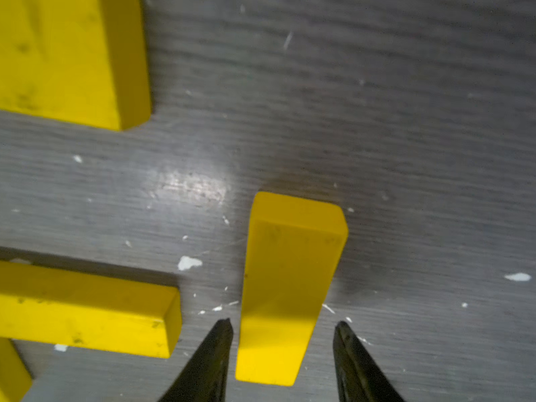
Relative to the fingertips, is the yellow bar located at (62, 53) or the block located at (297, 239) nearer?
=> block
